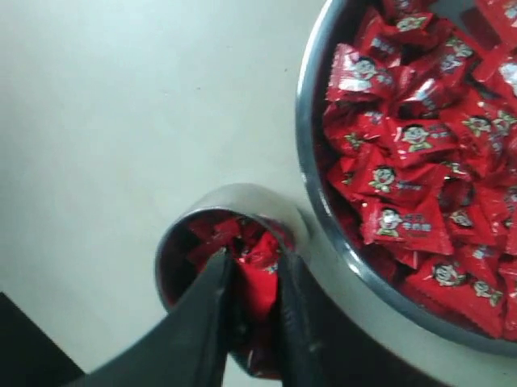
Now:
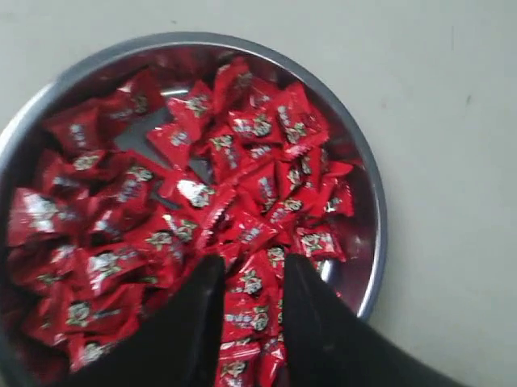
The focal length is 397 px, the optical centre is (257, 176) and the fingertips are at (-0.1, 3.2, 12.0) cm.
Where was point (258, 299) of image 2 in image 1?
out of view
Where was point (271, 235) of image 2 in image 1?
out of view
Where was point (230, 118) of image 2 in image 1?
out of view
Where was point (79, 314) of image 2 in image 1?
[384, 179]
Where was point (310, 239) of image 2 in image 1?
out of view
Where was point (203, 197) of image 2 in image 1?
out of view
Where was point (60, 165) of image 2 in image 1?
[380, 26]
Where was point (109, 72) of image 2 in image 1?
out of view
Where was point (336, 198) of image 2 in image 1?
out of view
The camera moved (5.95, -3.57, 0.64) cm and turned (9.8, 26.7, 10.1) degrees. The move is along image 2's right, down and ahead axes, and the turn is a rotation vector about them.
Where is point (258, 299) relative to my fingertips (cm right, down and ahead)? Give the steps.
In image 1: out of view, so can't triangulate
Depth ≈ 24.7 cm
Right of the camera = (x − centre x) × depth ÷ focal length = (258 − 257) × 24.7 ÷ 397 = 0.1 cm
Down from the camera = (y − centre y) × depth ÷ focal length = (299 − 176) × 24.7 ÷ 397 = 7.7 cm
From the fingertips = (right, down, depth) − fingertips = (0.1, 7.7, 24.7) − (-0.1, 3.2, 12.0) = (0.2, 4.5, 12.7) cm
Between the fingers? no
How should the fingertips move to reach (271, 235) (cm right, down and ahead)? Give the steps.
In image 1: out of view, so can't triangulate
Depth ≈ 25.0 cm
Right of the camera = (x − centre x) × depth ÷ focal length = (271 − 257) × 25.0 ÷ 397 = 0.9 cm
Down from the camera = (y − centre y) × depth ÷ focal length = (235 − 176) × 25.0 ÷ 397 = 3.7 cm
From the fingertips = (right, down, depth) − fingertips = (0.9, 3.7, 25.0) − (-0.1, 3.2, 12.0) = (1.0, 0.5, 13.0) cm
Between the fingers? no
